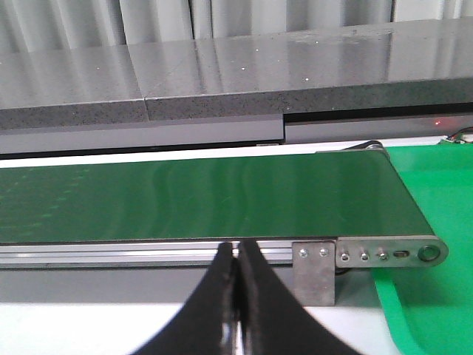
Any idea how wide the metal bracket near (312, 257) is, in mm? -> 33 mm.
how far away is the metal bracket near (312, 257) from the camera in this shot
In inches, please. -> 11.5 in.
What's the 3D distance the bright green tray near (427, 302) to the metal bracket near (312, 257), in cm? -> 10.7 cm.
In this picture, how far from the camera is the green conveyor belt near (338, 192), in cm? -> 34.3 cm.
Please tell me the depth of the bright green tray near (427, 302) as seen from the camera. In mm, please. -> 306 mm.
